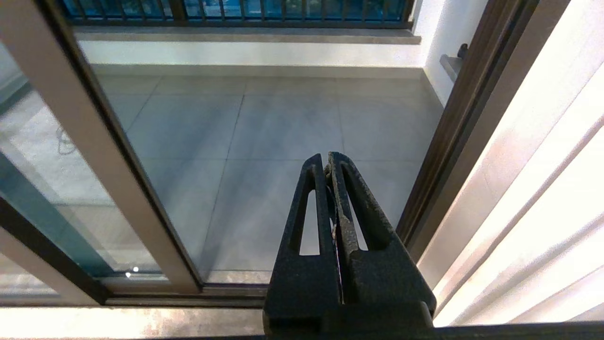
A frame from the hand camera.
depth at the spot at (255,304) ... 42 in.
